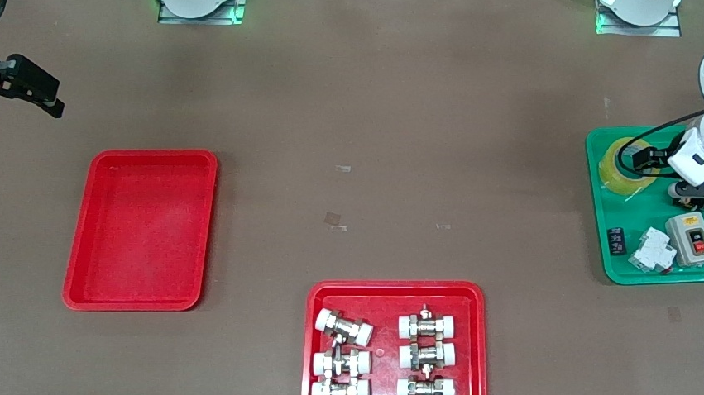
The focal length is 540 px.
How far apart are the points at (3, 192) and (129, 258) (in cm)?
32.6
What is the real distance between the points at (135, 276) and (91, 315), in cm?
10.4
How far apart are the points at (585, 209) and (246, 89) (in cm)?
78.7
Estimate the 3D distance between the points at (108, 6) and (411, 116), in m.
0.784
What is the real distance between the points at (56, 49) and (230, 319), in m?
0.773
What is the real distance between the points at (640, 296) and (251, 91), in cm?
93.0
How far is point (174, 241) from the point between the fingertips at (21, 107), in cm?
45.5
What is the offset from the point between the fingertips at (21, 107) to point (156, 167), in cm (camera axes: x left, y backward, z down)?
4.6, -45.8, 4.1
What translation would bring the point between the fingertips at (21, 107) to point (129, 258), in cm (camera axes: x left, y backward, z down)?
7.1, -39.6, 22.8
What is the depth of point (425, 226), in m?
1.106
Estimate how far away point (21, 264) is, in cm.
108.2
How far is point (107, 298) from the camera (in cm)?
105.4
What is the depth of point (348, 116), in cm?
118.9
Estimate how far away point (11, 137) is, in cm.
117.8
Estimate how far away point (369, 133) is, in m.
1.176
